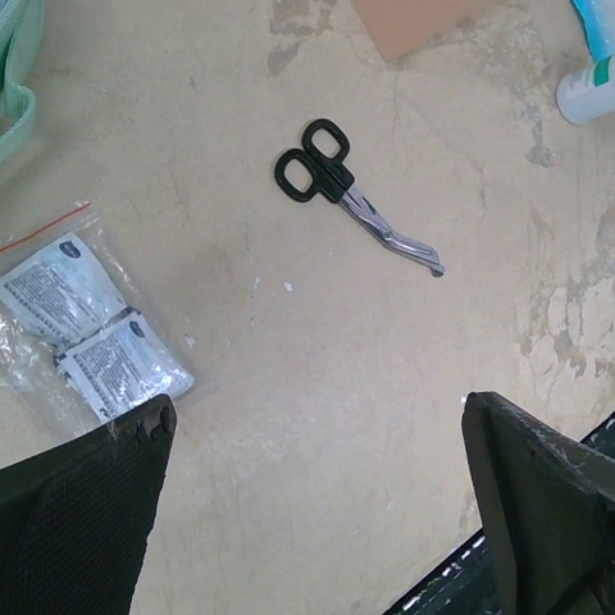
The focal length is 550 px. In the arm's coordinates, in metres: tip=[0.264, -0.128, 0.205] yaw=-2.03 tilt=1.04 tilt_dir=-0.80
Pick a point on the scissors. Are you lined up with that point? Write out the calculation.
Scissors: at (332, 178)
Spot straight below the gripper: (178, 390)
Offset right in the image ≈ 0.093 m
Offset up in the image ≈ 0.141 m
Image right, in the arm's axes = (cos(yaw), sin(yaw)) = (cos(-2.03), sin(-2.03)) = (-0.443, -0.896)
Image up, in the arm's axes = (-sin(yaw), cos(yaw)) = (0.896, -0.443)
Move = offset right × image right + offset up × image up = 0.093 × (-0.443, -0.896) + 0.141 × (0.896, -0.443) = (0.085, -0.146) m
Target = tip + move = (0.264, -0.128) + (0.085, -0.146) = (0.349, -0.274) m
Distance to move = √(0.085² + (-0.146)²) = 0.169 m
Lined up (within 0.02 m)? 0.169 ≥ 0.02, so no
